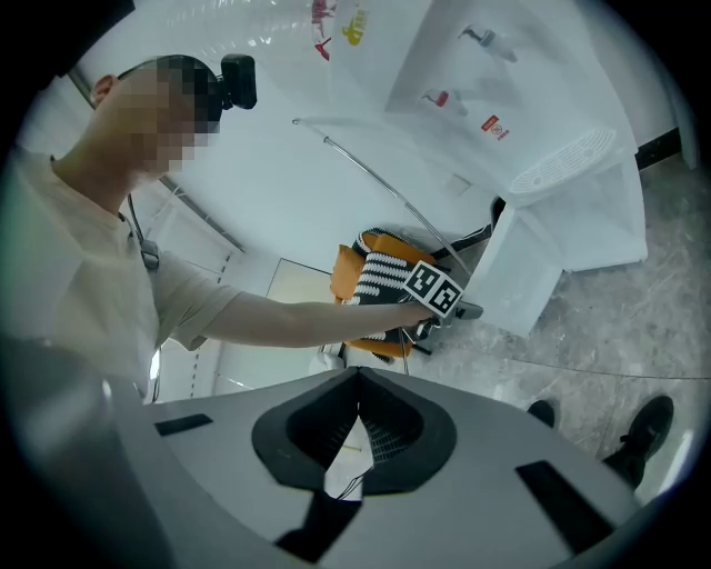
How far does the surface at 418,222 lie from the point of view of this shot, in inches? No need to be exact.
36 in.
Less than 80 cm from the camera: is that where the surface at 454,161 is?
Yes.
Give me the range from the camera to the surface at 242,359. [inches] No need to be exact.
118 in.
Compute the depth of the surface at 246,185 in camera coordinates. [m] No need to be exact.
1.00 m.
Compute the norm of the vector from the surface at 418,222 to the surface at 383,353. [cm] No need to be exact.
80 cm.
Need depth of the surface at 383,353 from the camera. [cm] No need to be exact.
93 cm.
